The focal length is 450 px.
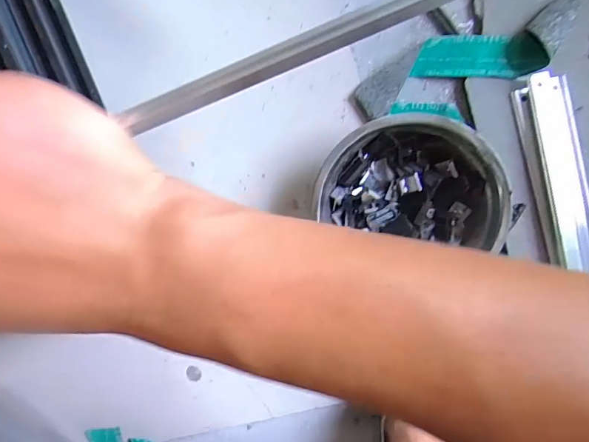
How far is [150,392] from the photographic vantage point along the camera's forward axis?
55.7 centimetres

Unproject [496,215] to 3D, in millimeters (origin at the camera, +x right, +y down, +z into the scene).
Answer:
(195, -6, 441)

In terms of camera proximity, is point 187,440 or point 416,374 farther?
point 187,440

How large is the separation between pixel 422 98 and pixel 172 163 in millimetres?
282

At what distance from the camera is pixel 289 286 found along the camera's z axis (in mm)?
133

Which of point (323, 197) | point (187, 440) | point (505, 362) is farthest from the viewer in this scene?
point (187, 440)

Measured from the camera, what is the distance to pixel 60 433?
1.799 feet

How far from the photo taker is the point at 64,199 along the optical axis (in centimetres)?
13.1

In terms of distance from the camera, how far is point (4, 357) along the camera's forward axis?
0.57 metres

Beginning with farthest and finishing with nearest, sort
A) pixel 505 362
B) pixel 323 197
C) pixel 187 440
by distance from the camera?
pixel 187 440
pixel 323 197
pixel 505 362

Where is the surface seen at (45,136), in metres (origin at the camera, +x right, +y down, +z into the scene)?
(-0.072, -0.025, 0.128)

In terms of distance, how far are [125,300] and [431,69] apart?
42.6 cm

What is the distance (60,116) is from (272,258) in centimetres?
7.6

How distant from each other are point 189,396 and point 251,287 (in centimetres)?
47.9

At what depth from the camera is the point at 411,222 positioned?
1.536ft

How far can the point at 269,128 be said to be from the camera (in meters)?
0.50

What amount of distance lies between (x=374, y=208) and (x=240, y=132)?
0.555ft

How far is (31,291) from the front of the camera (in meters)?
0.13

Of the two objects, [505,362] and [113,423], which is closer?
[505,362]

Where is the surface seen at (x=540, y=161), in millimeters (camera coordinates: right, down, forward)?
(245, -59, 455)

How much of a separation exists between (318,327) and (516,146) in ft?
1.36

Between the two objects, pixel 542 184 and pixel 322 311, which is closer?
pixel 322 311

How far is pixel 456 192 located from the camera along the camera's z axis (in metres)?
0.46
